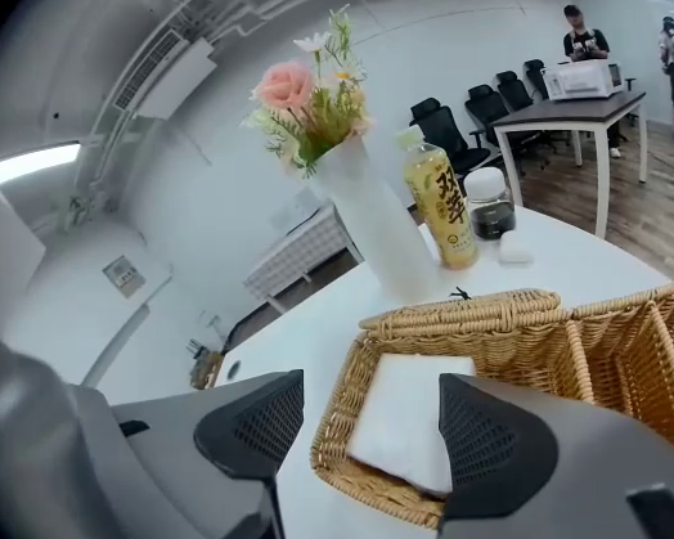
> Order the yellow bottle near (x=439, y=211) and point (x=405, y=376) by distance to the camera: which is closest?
point (x=405, y=376)
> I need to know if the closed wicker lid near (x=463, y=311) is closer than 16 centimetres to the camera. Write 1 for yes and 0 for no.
1
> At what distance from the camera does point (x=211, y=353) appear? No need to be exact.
237 centimetres
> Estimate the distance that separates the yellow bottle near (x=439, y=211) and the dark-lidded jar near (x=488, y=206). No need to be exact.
10 centimetres
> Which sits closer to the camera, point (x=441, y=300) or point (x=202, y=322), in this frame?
point (x=441, y=300)
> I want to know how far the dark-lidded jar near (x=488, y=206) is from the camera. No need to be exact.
22 centimetres
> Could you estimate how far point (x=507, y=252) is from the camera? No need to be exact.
20 centimetres
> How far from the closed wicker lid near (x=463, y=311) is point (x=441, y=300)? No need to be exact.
13 centimetres
